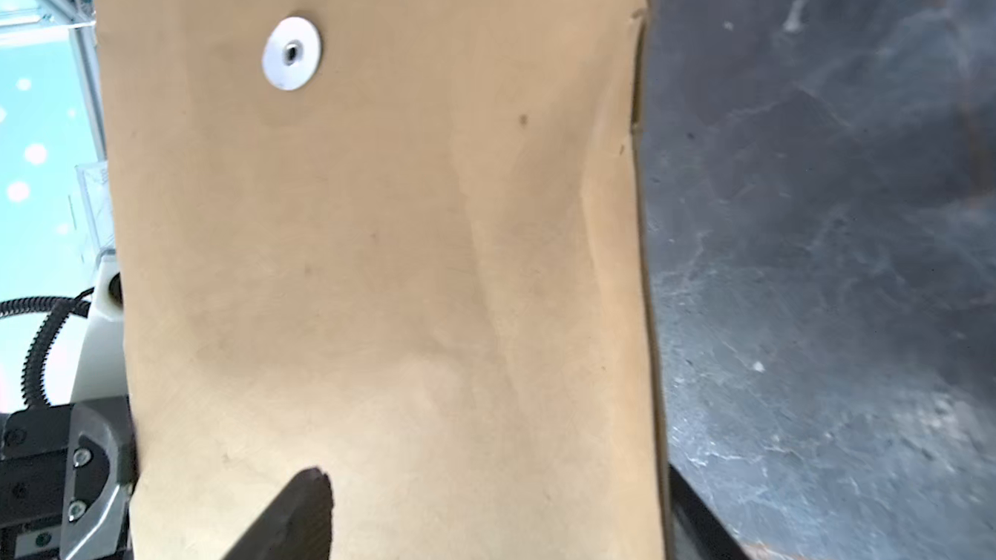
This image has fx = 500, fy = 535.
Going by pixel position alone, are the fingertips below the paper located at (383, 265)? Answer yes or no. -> yes
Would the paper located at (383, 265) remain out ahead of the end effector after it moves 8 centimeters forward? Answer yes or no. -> no
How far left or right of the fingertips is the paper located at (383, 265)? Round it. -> 1 inch to the left
